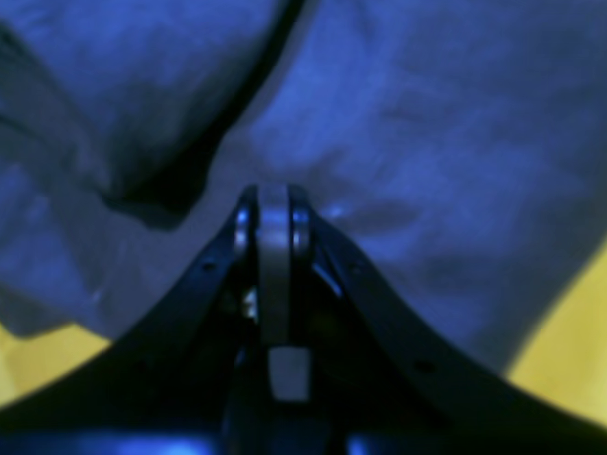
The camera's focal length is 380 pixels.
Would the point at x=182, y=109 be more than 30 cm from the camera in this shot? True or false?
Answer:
false
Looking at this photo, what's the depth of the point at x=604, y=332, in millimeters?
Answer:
136
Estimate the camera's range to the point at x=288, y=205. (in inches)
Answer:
3.8
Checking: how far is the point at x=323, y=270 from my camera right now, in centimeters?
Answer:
8.7
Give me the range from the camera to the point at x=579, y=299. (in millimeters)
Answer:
139
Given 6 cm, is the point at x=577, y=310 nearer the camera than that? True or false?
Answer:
false
